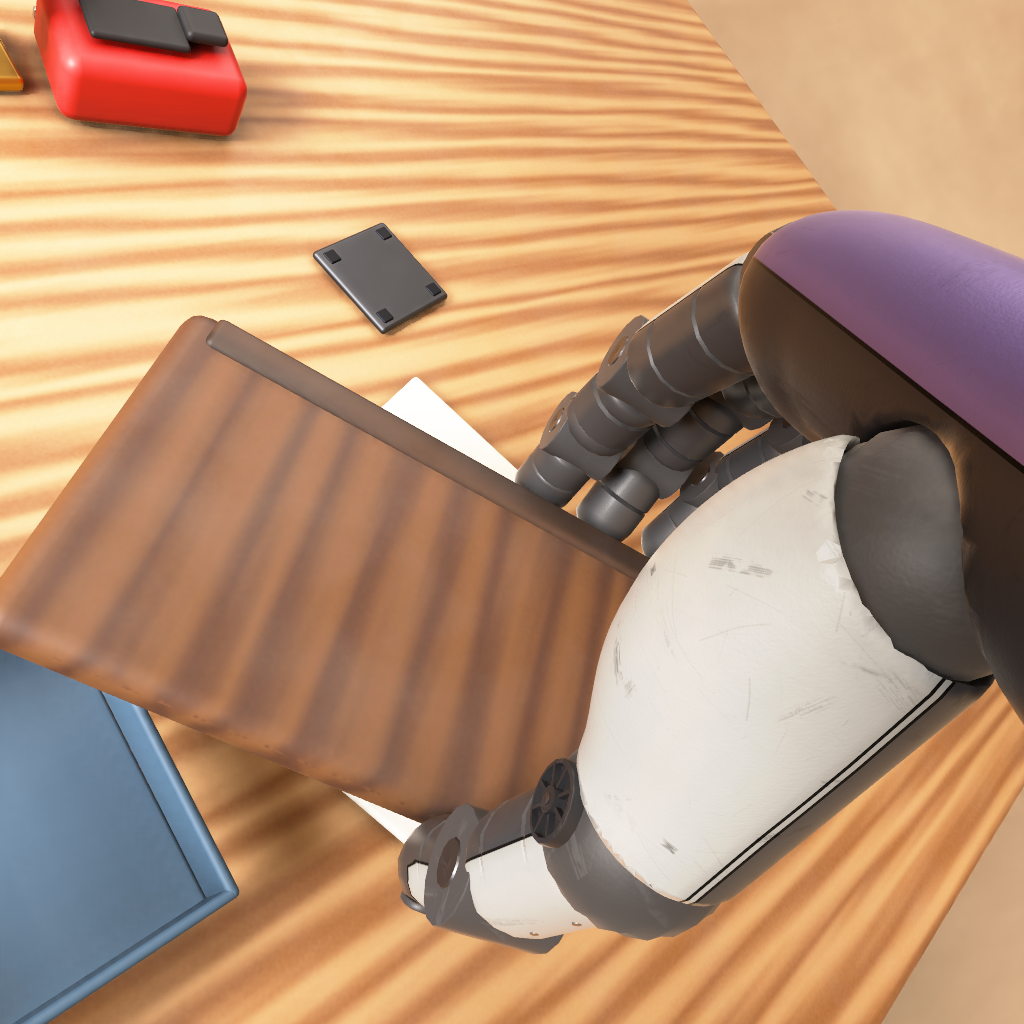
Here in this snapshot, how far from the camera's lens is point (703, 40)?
0.876m

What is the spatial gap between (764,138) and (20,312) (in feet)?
2.369

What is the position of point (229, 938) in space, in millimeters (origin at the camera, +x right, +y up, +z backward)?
(-103, -155, -311)

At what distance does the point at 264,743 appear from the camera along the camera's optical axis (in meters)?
0.241

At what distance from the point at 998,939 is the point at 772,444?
1200mm

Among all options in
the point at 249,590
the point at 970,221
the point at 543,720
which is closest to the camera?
the point at 249,590

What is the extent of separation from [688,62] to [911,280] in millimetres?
808

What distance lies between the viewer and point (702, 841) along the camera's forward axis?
5.63 inches

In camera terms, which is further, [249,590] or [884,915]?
[884,915]

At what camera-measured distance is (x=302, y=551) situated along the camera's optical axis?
26.9 cm

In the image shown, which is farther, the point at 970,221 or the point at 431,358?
the point at 970,221

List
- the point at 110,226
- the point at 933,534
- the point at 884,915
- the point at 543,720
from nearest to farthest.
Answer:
1. the point at 933,534
2. the point at 543,720
3. the point at 110,226
4. the point at 884,915

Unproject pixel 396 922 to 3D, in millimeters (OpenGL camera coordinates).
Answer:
(-46, -165, -343)

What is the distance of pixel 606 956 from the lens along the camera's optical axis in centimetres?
38.2

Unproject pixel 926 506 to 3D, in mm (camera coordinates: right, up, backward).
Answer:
(56, 1, -116)

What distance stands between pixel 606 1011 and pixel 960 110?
1950mm

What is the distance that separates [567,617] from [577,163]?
46.2 cm

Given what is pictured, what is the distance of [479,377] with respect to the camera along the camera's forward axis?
501 millimetres

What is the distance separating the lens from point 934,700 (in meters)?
0.122

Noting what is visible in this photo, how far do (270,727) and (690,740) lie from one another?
0.145 meters

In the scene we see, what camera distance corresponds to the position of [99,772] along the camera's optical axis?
30.8 centimetres

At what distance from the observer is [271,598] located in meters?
0.257

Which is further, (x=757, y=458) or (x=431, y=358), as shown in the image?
(x=431, y=358)
